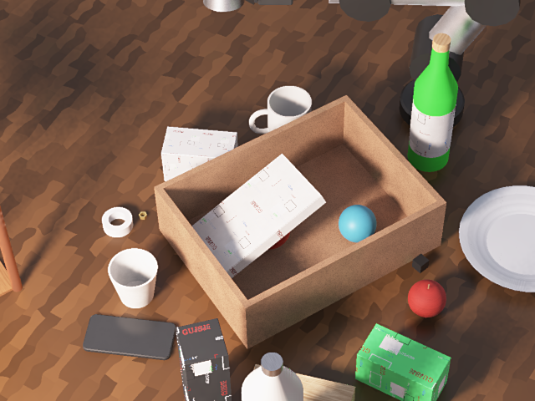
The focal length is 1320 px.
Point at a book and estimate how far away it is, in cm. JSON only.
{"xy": [257, 215], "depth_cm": 225.1}
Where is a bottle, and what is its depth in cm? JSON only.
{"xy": [433, 110], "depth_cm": 230.1}
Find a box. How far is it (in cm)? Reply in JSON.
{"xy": [204, 362], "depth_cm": 194.3}
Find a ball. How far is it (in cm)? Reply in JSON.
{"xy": [357, 223], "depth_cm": 227.6}
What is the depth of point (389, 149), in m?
2.31
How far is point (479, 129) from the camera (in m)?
2.49
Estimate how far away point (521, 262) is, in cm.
228.9
